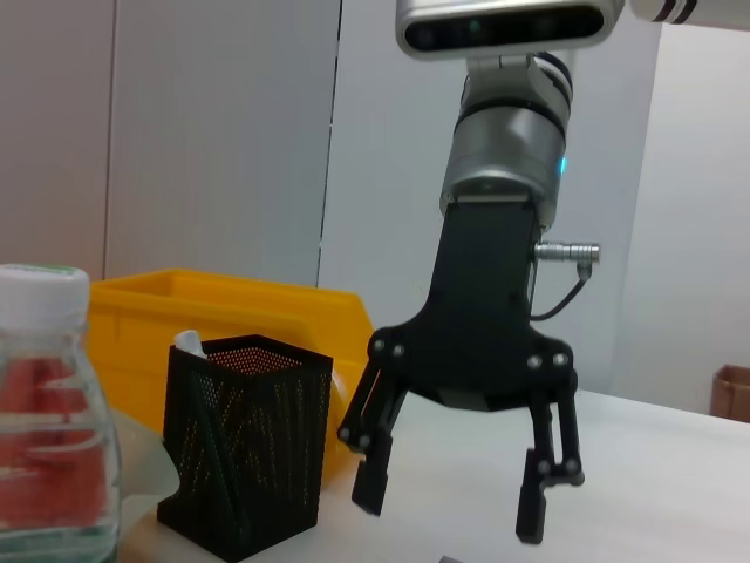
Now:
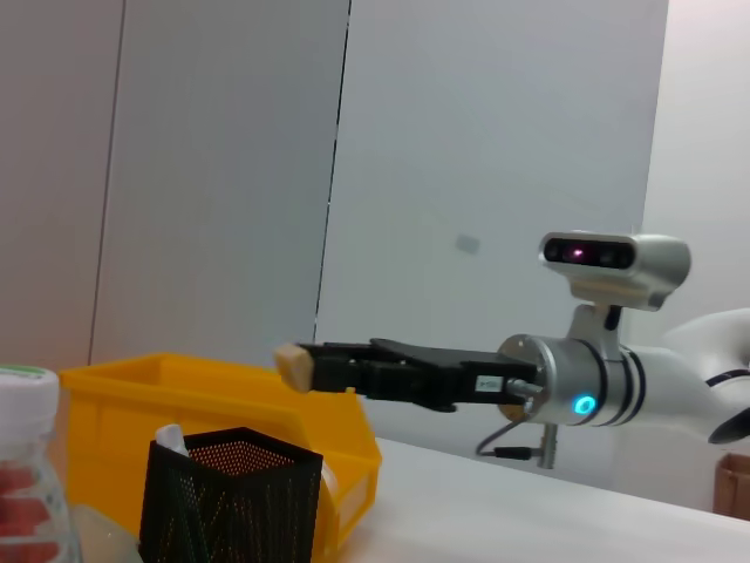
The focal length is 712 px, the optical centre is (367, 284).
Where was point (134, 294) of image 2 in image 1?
[143, 211]
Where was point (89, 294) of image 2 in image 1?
[99, 211]
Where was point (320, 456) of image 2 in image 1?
[330, 359]
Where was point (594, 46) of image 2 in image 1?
out of view
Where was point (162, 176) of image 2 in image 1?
[164, 92]
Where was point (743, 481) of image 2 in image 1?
[740, 391]
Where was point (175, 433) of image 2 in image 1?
[193, 338]
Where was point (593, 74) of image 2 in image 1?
out of view
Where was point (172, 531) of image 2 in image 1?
[195, 428]
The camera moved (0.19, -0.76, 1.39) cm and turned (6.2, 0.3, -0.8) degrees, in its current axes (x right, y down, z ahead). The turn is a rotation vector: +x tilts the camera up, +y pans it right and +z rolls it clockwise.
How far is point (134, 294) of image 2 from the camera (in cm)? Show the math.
Same point in image 1: (143, 211)
Lens distortion: small
With the camera's turn undone = (143, 211) rotated by (-6.2, -0.3, 0.8) degrees = (141, 285)
Shift in y = 285 − 294 = -9 px, too small to triangulate
Depth by eye ≈ 65.1 cm
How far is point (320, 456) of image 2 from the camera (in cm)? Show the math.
Same point in image 1: (330, 359)
Lens distortion: small
With the camera's turn undone = (330, 359) rotated by (-6.2, -0.3, 0.8) degrees = (324, 438)
Shift in y = 438 − 456 = -18 px
Pixels from centre = 438 − 284 = 154 px
Depth = (focal length × move down − pixels from centre × move ahead) ÷ shift = (712 × (-0.76) − 154 × 1.39) ÷ (-18) = (-541.12 − 214.06) ÷ (-18) = -755.18 ÷ (-18) = 42.0 cm
